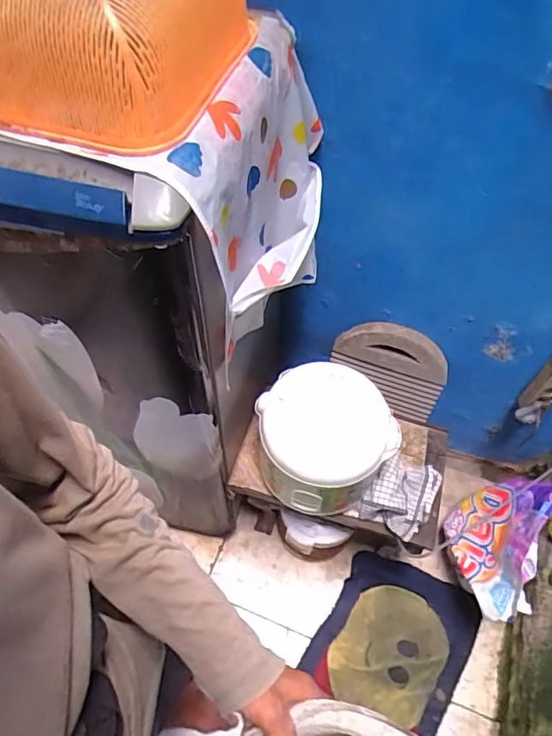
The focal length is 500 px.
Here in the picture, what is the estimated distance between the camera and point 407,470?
1.155m

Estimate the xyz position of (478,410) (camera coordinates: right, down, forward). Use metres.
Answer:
(0.557, 0.117, 1.384)

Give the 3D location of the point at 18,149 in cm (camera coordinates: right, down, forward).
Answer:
(-28.4, -24.0, 55.5)

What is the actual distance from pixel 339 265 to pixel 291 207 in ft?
1.015

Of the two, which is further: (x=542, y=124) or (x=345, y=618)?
(x=345, y=618)

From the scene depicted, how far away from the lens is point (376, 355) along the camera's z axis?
1248 mm

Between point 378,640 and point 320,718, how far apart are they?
1.002m

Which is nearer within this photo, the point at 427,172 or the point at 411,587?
the point at 427,172

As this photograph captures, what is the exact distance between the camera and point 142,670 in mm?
478

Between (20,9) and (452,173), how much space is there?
0.707 meters

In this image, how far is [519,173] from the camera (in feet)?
2.785

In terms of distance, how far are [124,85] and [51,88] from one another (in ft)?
0.283

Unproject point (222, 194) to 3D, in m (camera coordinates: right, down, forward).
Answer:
(-0.062, -0.199, 0.579)

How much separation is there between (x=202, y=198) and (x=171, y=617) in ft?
1.357

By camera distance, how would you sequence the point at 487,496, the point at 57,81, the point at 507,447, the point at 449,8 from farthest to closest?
the point at 507,447 > the point at 487,496 > the point at 449,8 > the point at 57,81

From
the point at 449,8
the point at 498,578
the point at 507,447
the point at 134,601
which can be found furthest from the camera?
the point at 507,447

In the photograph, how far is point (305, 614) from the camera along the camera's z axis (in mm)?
1339

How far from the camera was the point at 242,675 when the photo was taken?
1.369 ft

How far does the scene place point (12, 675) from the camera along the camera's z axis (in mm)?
300

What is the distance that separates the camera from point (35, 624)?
32.8cm

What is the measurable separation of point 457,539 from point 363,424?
0.555 meters

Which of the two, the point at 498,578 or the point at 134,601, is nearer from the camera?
the point at 134,601

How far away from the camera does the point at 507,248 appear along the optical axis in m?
0.965
